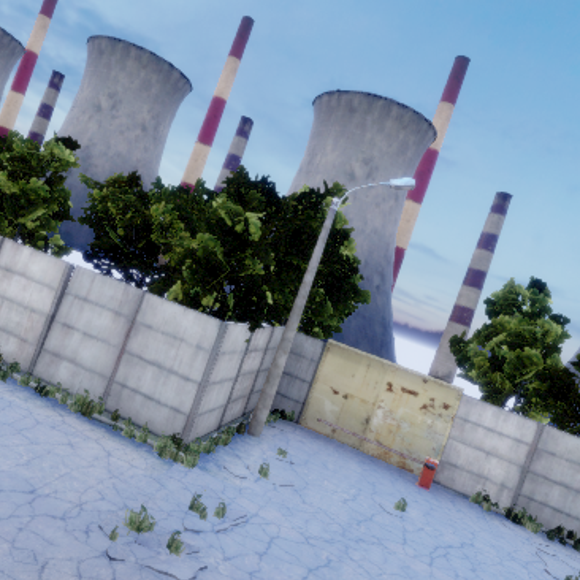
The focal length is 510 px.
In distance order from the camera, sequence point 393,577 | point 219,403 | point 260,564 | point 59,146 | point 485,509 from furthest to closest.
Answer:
1. point 485,509
2. point 59,146
3. point 219,403
4. point 393,577
5. point 260,564

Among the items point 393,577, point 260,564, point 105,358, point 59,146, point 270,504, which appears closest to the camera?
point 260,564

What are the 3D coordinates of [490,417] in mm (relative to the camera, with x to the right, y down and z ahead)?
(7799, 5029, 20894)

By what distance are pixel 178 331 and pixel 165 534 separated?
6.25 metres

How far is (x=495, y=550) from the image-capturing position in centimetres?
1583

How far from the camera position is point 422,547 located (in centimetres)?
1387

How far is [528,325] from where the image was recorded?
28.6 m

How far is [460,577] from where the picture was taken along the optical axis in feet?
42.3

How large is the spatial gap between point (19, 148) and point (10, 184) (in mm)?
1855

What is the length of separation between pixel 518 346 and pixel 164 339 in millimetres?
21485

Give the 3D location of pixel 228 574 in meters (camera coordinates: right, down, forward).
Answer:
(-1.13, 5.07, 9.11)

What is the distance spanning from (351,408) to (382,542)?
29.1 feet

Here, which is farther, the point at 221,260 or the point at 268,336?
the point at 268,336

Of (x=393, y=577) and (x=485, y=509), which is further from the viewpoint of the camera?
(x=485, y=509)

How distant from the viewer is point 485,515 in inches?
755

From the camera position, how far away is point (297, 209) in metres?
22.2

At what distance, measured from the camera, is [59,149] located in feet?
60.2

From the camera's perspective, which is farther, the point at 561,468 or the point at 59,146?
the point at 561,468

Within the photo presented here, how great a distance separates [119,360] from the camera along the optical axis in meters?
14.9

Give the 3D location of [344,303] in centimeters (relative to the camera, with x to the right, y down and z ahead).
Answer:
(263, 67, 2594)

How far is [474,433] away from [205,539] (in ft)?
46.5

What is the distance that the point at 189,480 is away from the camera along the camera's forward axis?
12.3 metres

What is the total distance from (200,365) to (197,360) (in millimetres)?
165
